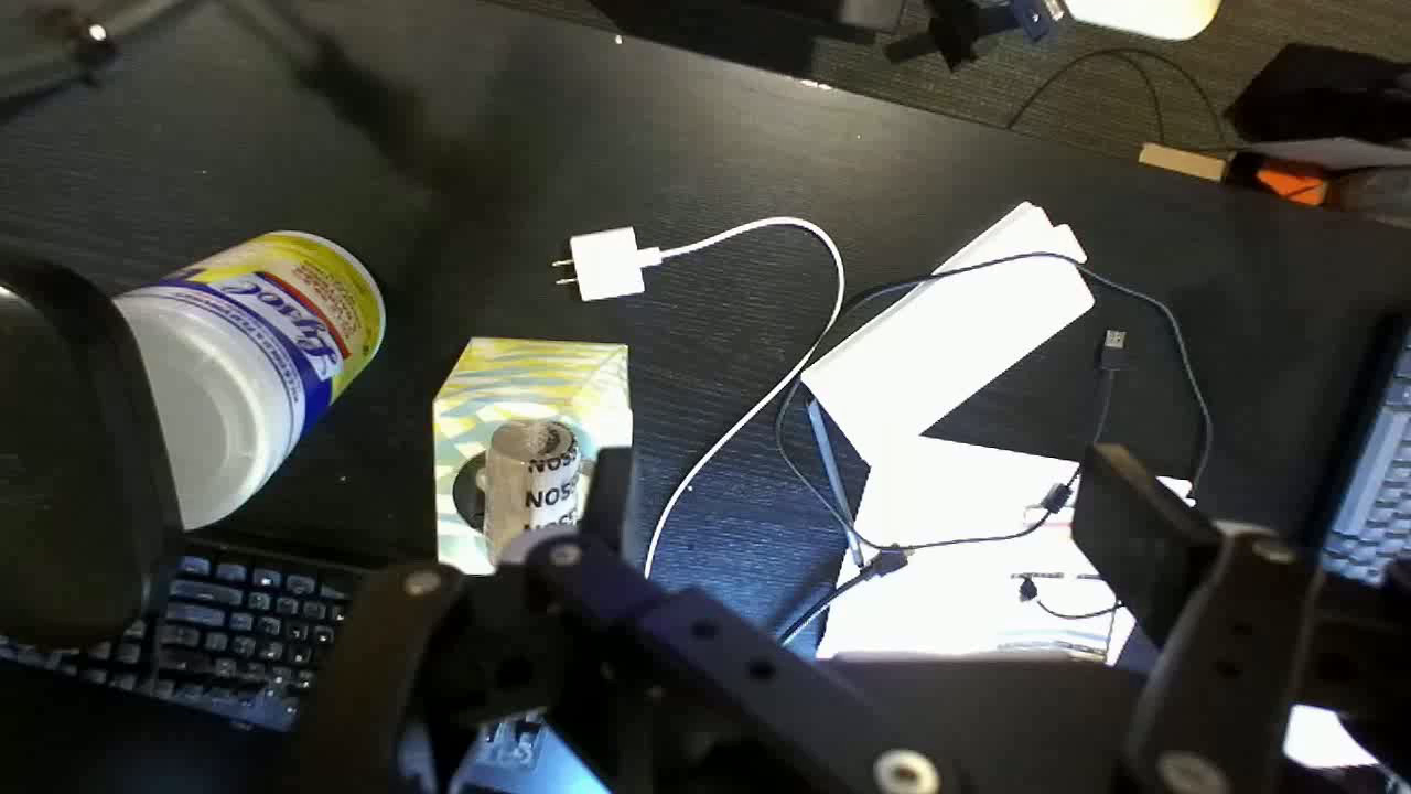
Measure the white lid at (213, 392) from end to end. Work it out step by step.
True span ~ 9.3 cm
Opposite edges: (188, 309), (246, 500)
Span in pixels = sqrt((246 - 188)**2 + (500 - 309)**2) = 200 px
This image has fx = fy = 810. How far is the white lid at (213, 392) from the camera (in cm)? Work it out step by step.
Distance = focal length * true span / span in pixels = 810 * 9.3 / 200 = 37.7 cm
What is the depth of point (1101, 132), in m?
1.31
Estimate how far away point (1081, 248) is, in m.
0.60
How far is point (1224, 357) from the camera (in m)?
0.64
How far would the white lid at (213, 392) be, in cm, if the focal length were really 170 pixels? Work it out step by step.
Distance = focal length * true span / span in pixels = 170 * 9.3 / 200 = 7.9 cm
